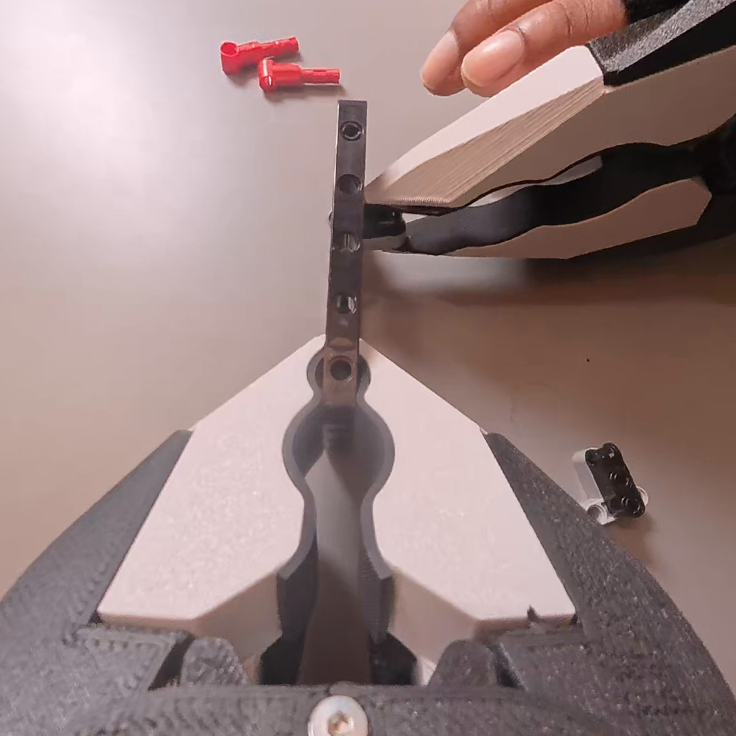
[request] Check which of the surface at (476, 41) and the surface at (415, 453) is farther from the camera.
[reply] the surface at (476, 41)
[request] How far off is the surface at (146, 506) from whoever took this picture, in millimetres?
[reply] approx. 77 mm
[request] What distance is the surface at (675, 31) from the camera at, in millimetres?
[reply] approx. 113 mm
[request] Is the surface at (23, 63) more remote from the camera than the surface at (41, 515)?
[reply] yes
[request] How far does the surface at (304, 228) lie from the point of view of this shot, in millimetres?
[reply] approx. 185 mm
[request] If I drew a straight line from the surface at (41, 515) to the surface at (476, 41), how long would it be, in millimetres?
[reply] approx. 187 mm
